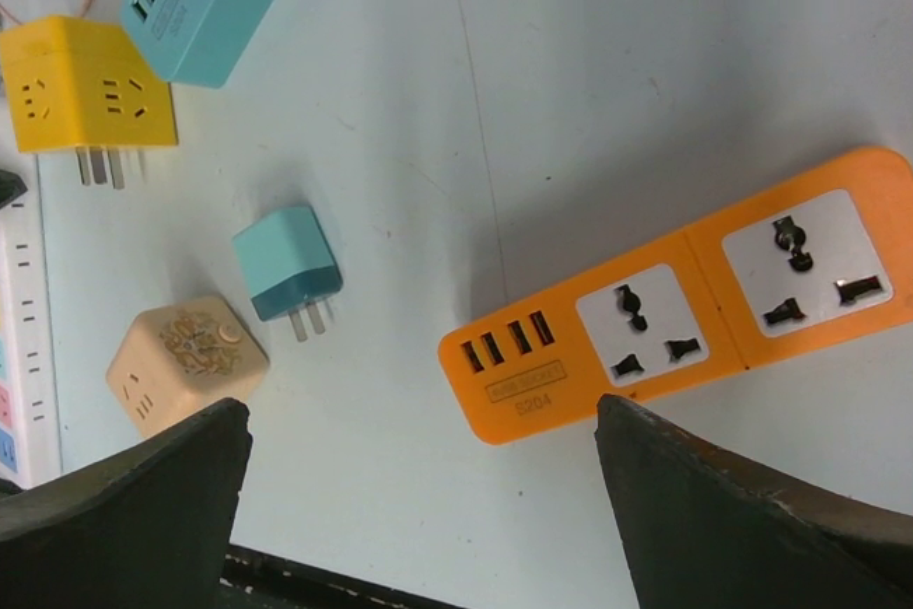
Would an arrow drawn from the gripper pointing away from the white power strip located at (0, 273) aim to the left or right?
=> right
Say someone nudges the yellow adapter located at (86, 94) straight away from the middle of the picture. Would it slide left or right?
=> left
Would shoving the white power strip located at (0, 273) rightward bring it closer to the middle of the picture?
=> yes
If the picture stays fixed, which way must the frame move to put the yellow adapter located at (86, 94) in the centre, right or left?
=> left
